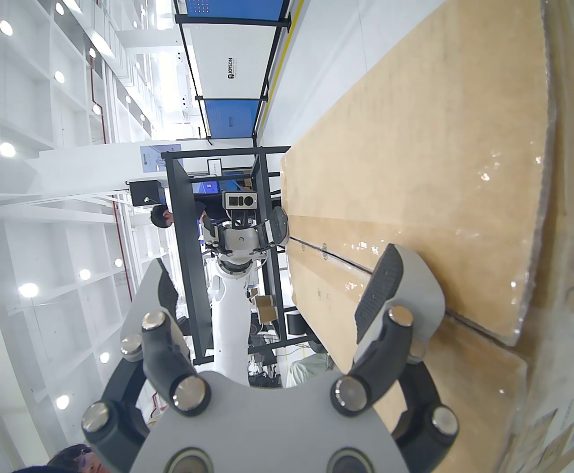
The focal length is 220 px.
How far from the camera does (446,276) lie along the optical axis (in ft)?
0.277

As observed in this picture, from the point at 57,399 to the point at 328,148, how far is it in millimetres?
4518

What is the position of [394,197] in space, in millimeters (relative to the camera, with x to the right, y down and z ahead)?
(58, -20, 109)

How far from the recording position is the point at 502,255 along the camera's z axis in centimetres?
6.4

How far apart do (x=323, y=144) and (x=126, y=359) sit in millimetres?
186

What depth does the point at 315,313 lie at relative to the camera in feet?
0.851

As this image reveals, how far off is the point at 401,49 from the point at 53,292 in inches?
176.73

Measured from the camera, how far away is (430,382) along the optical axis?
0.072 metres

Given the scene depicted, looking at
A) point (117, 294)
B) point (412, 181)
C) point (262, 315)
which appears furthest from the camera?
point (117, 294)

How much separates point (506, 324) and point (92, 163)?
429.5cm

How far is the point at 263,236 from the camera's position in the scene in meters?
0.358

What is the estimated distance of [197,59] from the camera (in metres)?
2.250

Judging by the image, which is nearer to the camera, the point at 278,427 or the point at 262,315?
the point at 278,427

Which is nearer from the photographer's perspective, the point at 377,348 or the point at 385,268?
the point at 377,348

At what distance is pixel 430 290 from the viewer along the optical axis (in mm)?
76

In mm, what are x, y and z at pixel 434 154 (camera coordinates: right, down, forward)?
(62, -34, 84)

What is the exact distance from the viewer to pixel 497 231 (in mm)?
65

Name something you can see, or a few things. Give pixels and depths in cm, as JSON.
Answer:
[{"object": "box", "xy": [404, 179], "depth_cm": 10.1}]
